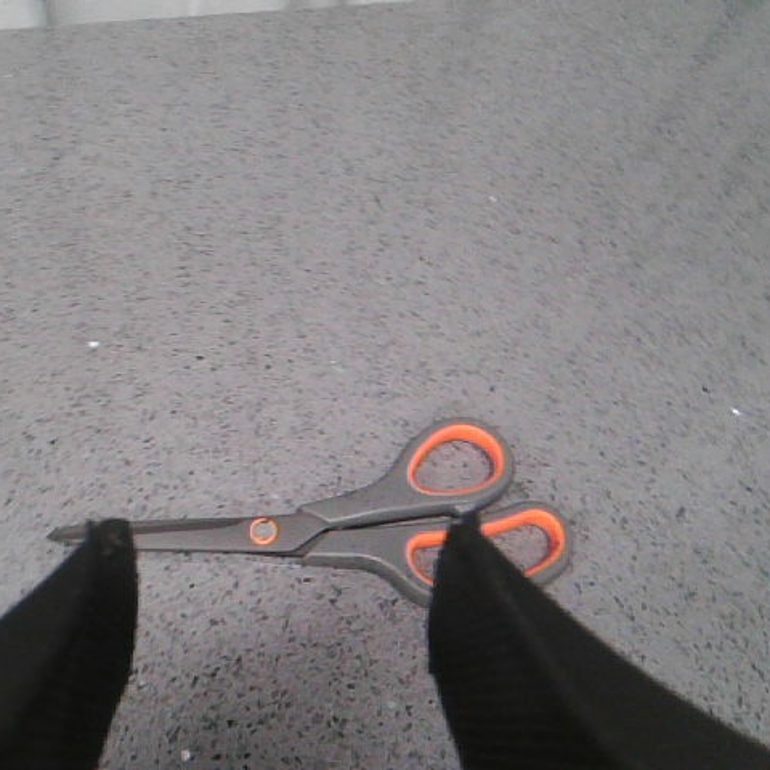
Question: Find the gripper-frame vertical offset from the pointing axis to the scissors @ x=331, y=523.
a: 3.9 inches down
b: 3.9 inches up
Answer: a

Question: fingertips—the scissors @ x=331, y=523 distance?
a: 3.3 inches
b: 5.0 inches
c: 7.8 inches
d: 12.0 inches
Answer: c

